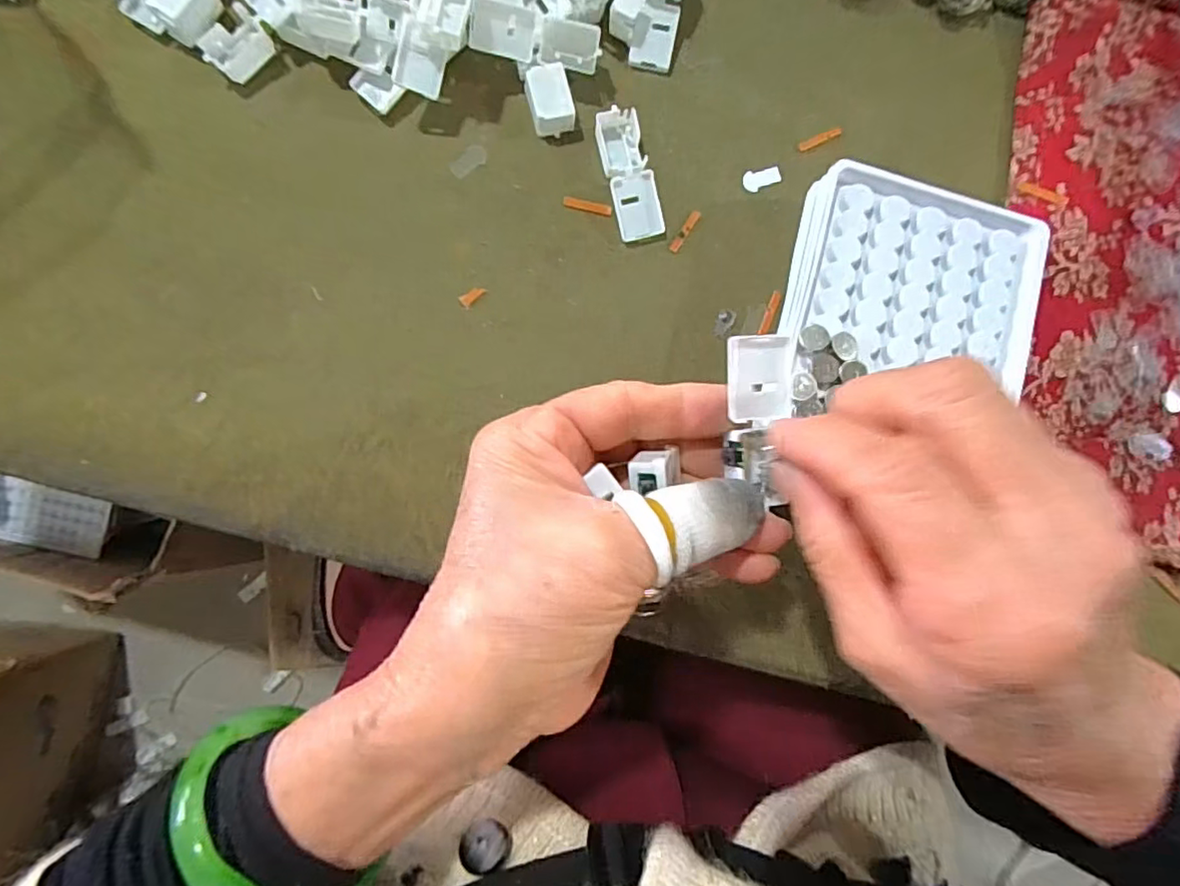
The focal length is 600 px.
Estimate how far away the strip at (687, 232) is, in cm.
26.8
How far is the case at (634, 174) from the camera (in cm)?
26.6
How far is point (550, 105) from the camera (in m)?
0.261
